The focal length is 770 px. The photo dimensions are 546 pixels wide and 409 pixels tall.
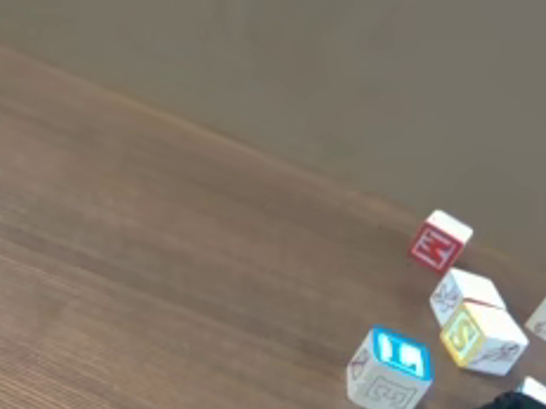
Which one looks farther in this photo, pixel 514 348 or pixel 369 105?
pixel 369 105

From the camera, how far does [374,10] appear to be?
584 millimetres

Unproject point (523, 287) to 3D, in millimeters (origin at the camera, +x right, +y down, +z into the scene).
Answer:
(182, 61, 626)

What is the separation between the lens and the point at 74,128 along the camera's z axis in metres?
0.536

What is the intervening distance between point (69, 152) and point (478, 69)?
1.007 ft

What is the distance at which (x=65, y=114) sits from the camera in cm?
54.9

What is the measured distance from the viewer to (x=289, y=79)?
24.01 inches

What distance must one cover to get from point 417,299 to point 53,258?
0.251 meters

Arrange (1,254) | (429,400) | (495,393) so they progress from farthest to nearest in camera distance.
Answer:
(495,393)
(429,400)
(1,254)

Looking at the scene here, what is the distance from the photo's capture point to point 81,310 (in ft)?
1.241

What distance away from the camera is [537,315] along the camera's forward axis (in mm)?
562

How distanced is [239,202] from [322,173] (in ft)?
0.386

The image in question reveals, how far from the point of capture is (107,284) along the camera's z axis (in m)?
0.404

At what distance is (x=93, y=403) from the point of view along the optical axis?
13.05 inches

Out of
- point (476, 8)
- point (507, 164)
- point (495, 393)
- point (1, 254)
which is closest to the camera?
point (1, 254)

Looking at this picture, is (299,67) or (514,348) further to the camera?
(299,67)

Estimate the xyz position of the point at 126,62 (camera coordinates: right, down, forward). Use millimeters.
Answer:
(-119, -115, 610)

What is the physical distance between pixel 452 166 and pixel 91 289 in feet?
1.125

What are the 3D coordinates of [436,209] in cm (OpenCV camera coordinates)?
(12.6, 0.3, 65.4)

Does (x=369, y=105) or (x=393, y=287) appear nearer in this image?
(x=393, y=287)

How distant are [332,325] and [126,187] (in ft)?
0.505

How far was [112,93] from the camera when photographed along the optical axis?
2.019 feet

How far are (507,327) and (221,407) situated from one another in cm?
20.1
